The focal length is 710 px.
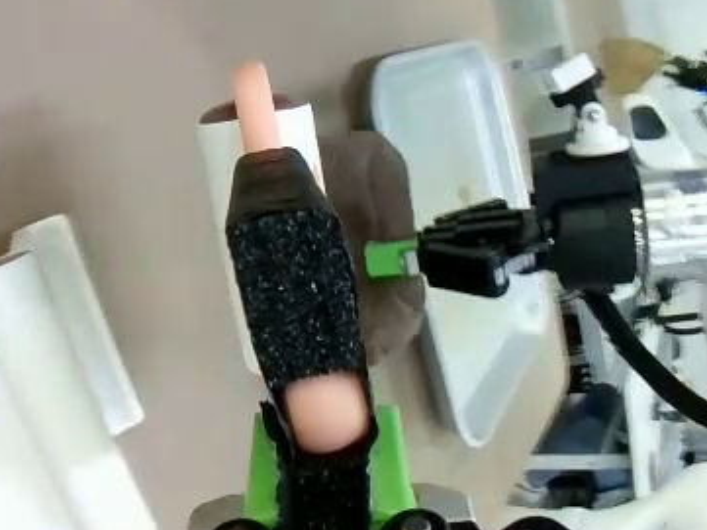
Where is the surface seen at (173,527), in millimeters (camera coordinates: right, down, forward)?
(-96, 141, 353)

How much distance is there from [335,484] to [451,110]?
632 mm

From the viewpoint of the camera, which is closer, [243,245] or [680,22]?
[243,245]

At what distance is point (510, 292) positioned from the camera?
2.641 feet

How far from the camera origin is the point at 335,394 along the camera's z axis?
12.9cm

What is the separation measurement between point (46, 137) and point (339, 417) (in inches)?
9.68

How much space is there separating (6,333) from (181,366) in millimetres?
181

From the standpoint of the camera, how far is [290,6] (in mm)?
493

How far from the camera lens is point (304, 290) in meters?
0.12

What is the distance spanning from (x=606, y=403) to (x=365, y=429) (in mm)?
2510

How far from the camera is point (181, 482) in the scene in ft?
1.19

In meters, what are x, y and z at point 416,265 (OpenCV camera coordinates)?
(0.039, 0.000, 0.439)

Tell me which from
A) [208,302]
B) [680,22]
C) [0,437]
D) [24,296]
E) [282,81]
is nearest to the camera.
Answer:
[24,296]

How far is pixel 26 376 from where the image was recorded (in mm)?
200

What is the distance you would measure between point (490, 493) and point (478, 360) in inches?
5.83

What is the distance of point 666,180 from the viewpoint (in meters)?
0.37

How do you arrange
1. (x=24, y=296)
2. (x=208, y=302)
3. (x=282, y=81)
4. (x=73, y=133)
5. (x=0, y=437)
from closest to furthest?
1. (x=24, y=296)
2. (x=0, y=437)
3. (x=73, y=133)
4. (x=208, y=302)
5. (x=282, y=81)

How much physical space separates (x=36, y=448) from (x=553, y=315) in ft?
2.68

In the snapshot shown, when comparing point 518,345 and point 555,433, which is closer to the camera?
point 518,345

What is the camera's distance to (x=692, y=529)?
0.80 m

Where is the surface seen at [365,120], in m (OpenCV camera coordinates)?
(0.010, -0.118, 0.567)

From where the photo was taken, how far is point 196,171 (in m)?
0.40

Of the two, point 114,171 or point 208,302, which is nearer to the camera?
point 114,171
